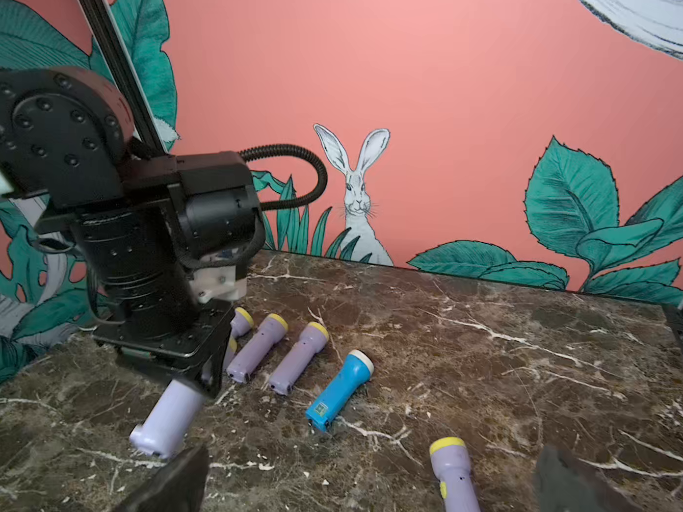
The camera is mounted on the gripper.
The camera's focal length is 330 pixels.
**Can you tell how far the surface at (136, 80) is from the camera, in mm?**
836 millimeters

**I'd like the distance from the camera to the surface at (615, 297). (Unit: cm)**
61.7 centimeters

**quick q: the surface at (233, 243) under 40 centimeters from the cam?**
yes

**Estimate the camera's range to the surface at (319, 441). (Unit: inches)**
17.9 inches

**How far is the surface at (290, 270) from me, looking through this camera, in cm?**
80.8 centimeters

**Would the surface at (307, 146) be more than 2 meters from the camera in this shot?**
no

